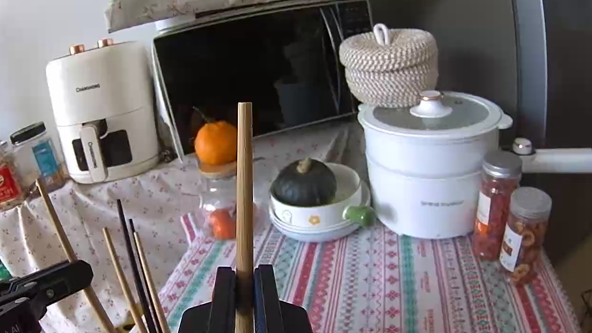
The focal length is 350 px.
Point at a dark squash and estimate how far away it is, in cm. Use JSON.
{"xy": [307, 181], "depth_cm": 54.9}
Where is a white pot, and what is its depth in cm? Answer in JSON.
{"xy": [426, 151], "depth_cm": 42.0}
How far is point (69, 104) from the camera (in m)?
0.675
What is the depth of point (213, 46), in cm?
63.2
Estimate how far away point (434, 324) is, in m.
0.355
